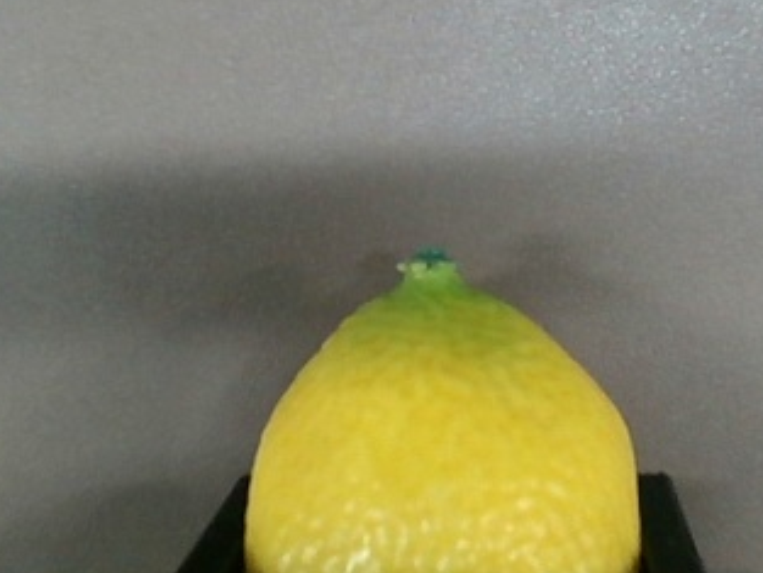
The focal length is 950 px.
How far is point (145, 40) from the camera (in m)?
0.16
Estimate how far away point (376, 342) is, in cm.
13.2
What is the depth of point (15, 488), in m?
0.17
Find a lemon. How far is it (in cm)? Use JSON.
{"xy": [444, 532], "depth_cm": 11.2}
